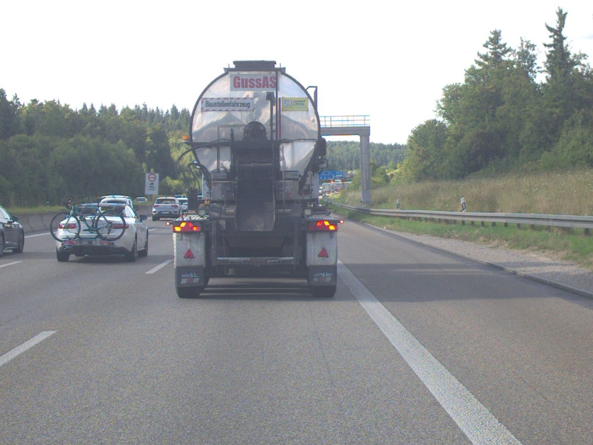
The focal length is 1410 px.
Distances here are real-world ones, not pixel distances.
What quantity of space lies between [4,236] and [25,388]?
23803 millimetres

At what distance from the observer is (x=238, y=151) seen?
2118 cm

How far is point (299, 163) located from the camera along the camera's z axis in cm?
2119

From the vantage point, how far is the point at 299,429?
9.37m

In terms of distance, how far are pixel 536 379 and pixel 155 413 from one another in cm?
357

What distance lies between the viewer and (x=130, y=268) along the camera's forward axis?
29870mm

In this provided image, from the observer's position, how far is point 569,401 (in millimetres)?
10671

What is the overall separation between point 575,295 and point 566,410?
12.5m

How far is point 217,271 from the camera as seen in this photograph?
21.2 meters

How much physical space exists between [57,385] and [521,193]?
4951 centimetres

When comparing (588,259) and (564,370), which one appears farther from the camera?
(588,259)

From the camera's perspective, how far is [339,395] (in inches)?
430

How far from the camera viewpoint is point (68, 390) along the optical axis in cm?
1119

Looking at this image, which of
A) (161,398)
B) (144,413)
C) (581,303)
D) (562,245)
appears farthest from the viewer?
(562,245)

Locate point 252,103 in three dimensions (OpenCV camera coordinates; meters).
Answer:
(-0.65, -1.78, 21.16)

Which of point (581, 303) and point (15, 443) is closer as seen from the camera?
point (15, 443)

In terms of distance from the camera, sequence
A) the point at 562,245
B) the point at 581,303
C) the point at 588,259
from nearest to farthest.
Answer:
the point at 581,303 < the point at 588,259 < the point at 562,245

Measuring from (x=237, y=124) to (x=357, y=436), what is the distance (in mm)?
12509

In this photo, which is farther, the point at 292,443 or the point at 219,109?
the point at 219,109

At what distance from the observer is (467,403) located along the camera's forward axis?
10567 millimetres

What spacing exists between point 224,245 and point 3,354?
431 inches

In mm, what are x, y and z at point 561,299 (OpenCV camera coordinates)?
(3919, 1130, 20834)

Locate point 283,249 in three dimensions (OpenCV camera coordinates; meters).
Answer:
(-0.19, 0.39, 20.69)
